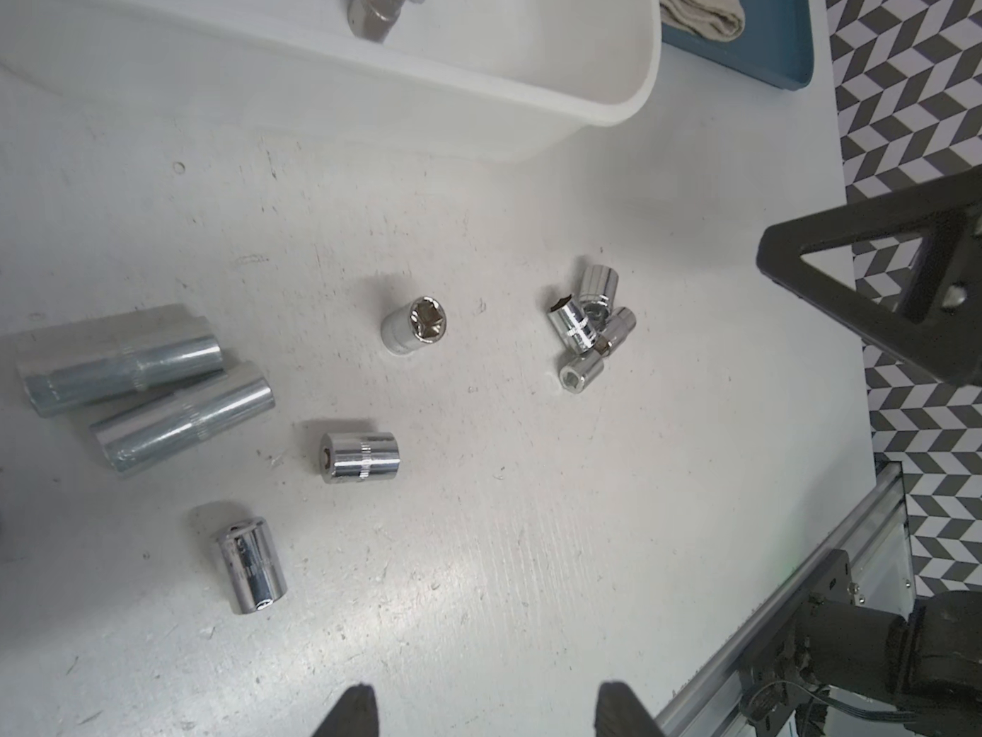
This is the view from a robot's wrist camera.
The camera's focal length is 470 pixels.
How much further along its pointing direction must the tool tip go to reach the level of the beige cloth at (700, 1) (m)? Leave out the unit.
0.307
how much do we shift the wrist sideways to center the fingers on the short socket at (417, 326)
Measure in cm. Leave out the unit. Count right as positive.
-1.3
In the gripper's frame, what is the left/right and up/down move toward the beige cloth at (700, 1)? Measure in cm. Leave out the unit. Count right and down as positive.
+15.2, -16.9
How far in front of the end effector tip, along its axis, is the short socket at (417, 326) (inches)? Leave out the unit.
4.4
